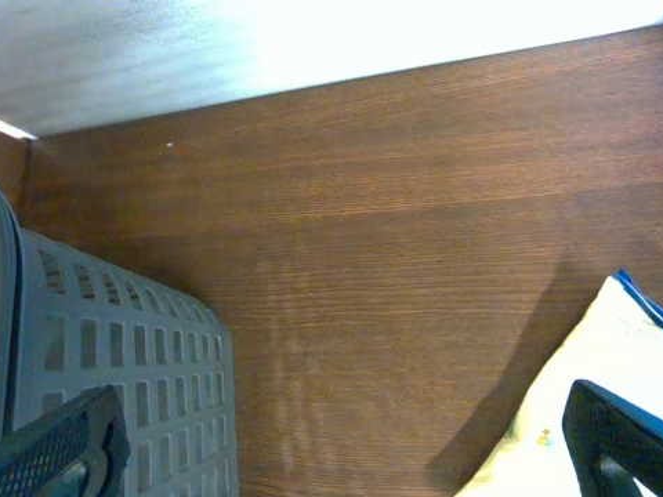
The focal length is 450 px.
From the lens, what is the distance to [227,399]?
0.427 metres

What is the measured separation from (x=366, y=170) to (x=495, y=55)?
171 millimetres

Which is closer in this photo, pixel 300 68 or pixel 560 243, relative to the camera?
pixel 560 243

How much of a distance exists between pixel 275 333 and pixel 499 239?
0.231m

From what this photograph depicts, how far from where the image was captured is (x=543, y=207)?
39.6cm

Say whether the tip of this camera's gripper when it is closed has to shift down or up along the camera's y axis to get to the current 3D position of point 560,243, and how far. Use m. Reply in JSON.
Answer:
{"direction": "up", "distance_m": 0.038}

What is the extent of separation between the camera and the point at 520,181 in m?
0.407

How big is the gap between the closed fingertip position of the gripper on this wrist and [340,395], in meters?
0.335

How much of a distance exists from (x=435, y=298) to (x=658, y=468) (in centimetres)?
34.6

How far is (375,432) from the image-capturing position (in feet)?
1.307

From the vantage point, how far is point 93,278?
0.941ft

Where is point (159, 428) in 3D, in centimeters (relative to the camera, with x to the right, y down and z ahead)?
(-11.9, 12.5, 31.4)

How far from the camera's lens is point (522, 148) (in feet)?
1.352

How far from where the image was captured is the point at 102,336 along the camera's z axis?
274mm

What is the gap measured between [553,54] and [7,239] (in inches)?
18.05

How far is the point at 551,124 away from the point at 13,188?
0.636 metres

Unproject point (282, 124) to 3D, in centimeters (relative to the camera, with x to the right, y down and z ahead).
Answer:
(-5.3, -13.5, 49.4)

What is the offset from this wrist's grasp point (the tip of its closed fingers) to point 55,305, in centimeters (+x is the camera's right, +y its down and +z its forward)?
(-14.8, -0.4, 14.6)

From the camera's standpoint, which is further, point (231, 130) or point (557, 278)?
point (231, 130)

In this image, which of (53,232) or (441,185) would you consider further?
(53,232)

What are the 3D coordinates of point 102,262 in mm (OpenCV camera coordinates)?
(-160, 10, 318)

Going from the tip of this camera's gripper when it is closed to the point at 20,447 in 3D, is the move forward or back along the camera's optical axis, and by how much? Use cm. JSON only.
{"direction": "back", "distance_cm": 2.4}

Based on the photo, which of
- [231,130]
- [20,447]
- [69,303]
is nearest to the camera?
[20,447]

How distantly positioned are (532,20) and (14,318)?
449 millimetres

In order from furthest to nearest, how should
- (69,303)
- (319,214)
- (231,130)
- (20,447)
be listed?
(231,130) → (319,214) → (69,303) → (20,447)

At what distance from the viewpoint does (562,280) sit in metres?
0.379

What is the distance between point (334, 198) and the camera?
458 mm
